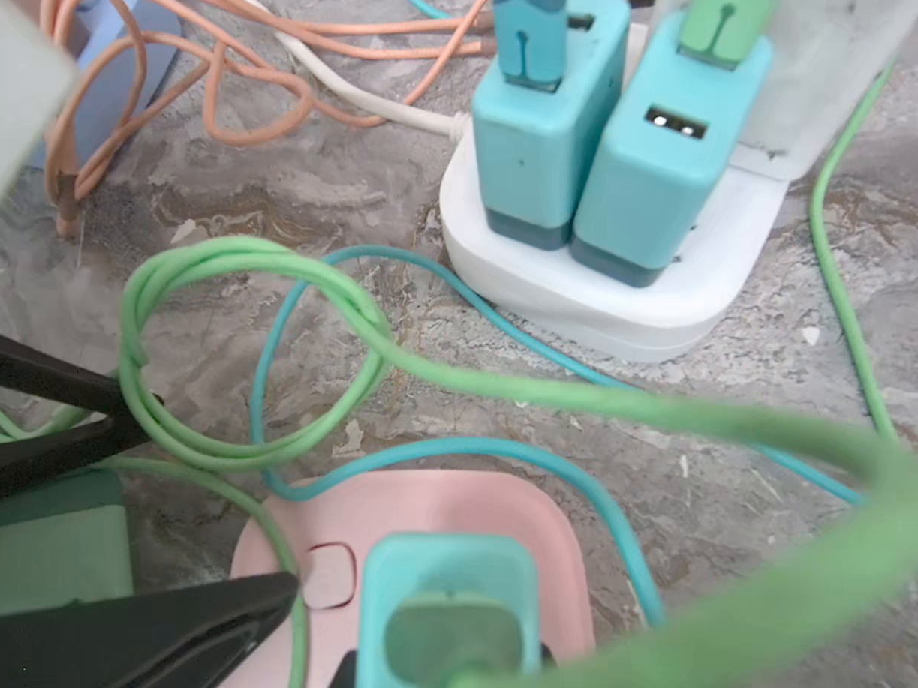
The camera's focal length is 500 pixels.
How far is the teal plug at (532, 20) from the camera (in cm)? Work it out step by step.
True span ≈ 1.4 cm
Edge pixels: (495, 20), (567, 20)
Span in pixels = 567 − 495 = 72 px
Distance = focal length × true span ÷ span in pixels = 500 × 1.4 ÷ 72 = 9.7 cm
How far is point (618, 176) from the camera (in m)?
0.110
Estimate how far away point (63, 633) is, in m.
0.077
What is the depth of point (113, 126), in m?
0.222
